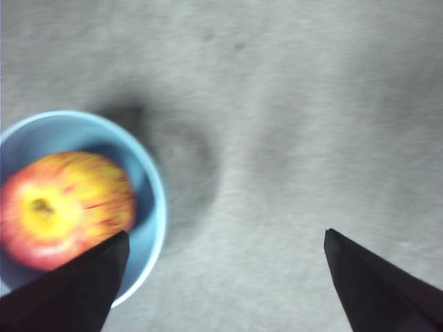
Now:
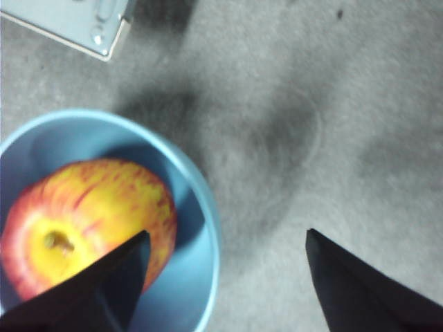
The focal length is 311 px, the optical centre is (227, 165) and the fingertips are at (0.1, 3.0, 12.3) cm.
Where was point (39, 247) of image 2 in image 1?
[28, 211]
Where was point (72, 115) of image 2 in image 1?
[56, 115]
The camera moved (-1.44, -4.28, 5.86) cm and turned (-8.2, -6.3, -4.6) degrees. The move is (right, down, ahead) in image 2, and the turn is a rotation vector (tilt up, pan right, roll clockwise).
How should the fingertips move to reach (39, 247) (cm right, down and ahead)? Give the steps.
Same point in image 1: (28, 211)
Lens distortion: small
Without the rotation = (28, 211) rotated by (8.2, 6.3, 4.6) degrees = (73, 151)
Disparity in y = 151 - 247 = -96 px
Pixels from centre = 151 - 165 = -14 px
Depth = (focal length * move down - pixels from centre * move ahead) / disparity = (311 * (-4.28) - (-14) * 5.86) / (-96) = (-1331.08 - (-82.04)) / (-96) = -1249.04 / (-96) = 13.0 cm
Right of the camera = (x - centre x) * depth / focal length = (39 - 227) * 13.0 / 311 = -7.9 cm
Down from the camera = (y - centre y) * depth / focal length = (247 - 165) * 13.0 / 311 = 3.4 cm
From the fingertips = (right, down, depth) - fingertips = (-7.9, 3.4, 13.0) - (0.1, 3.0, 12.3) = (-8.0, 0.4, 0.7) cm
Between the fingers? no
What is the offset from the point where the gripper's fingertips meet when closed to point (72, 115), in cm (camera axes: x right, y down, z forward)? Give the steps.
Same point in image 1: (56, 115)
Lens distortion: small
Without the rotation = (56, 115) rotated by (8.2, 6.3, 4.6) degrees = (99, 60)
Disparity in y = 60 - 115 = -55 px
Pixels from centre = 60 - 165 = -105 px
Depth = (focal length * move down - pixels from centre * move ahead) / disparity = (311 * (-4.28) - (-105) * 5.86) / (-55) = (-1331.08 - (-615.3)) / (-55) = -715.78 / (-55) = 13.0 cm
Right of the camera = (x - centre x) * depth / focal length = (72 - 227) * 13.0 / 311 = -6.5 cm
Down from the camera = (y - centre y) * depth / focal length = (115 - 165) * 13.0 / 311 = -2.1 cm
From the fingertips = (right, down, depth) - fingertips = (-6.5, -2.1, 13.0) - (0.1, 3.0, 12.3) = (-6.6, -5.1, 0.7) cm
Between the fingers? no
